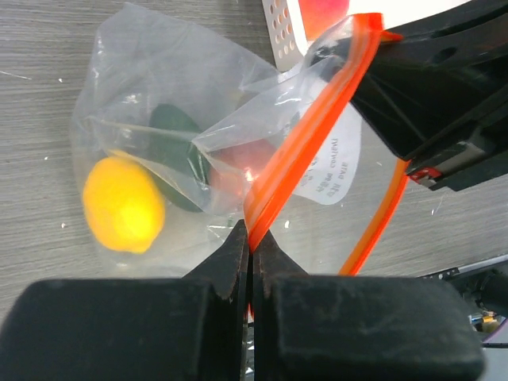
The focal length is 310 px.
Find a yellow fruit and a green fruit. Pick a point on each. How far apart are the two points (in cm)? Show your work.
Yellow fruit: at (122, 198), depth ≈ 25.9 cm
Green fruit: at (175, 151), depth ≈ 30.7 cm
Offset across the image ≈ 5.6 cm
Depth offset = 30.7 − 25.9 = 4.8 cm
Straight-line distance = √(offset across the image² + depth offset²) = √(5.6² + 4.8²) = 7.4 cm
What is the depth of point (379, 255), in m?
0.431
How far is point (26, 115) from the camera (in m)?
0.277
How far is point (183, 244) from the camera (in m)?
0.339
